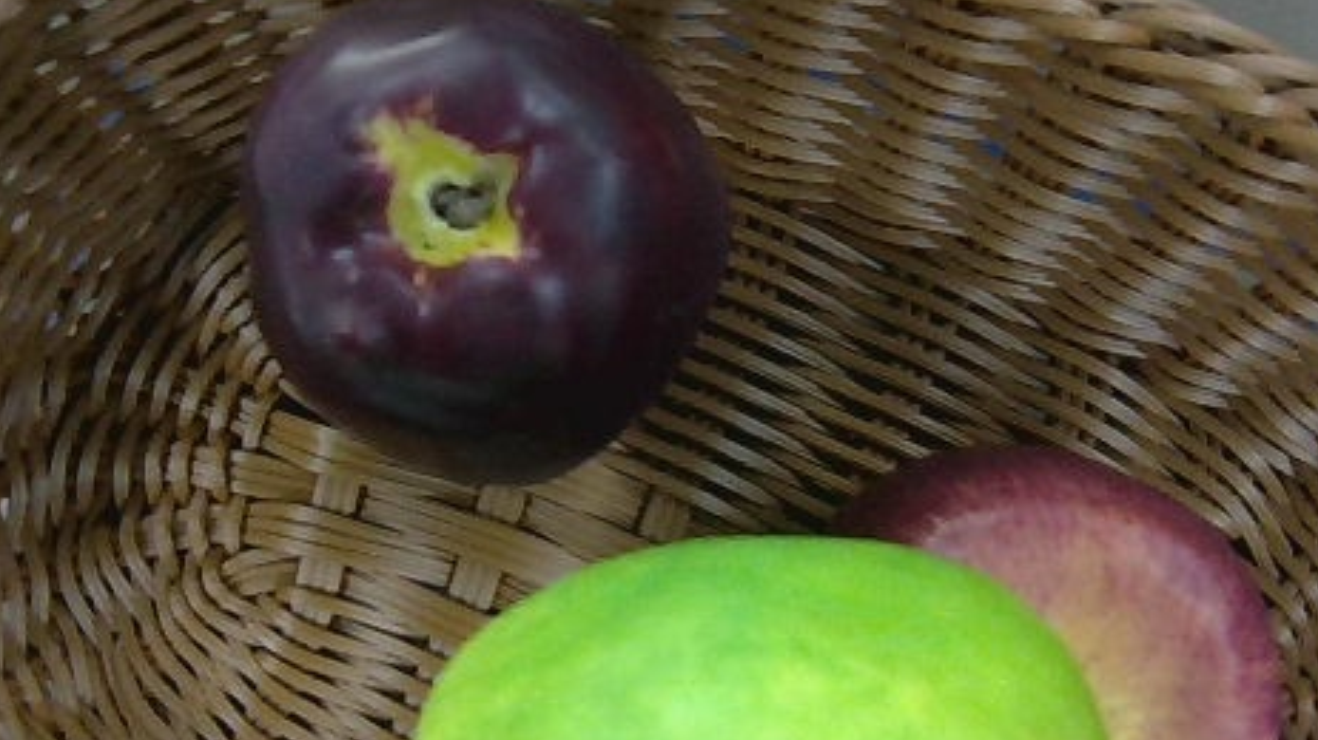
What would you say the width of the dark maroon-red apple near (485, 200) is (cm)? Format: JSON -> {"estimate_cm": 6.9}
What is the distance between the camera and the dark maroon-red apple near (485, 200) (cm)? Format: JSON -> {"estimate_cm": 17.6}
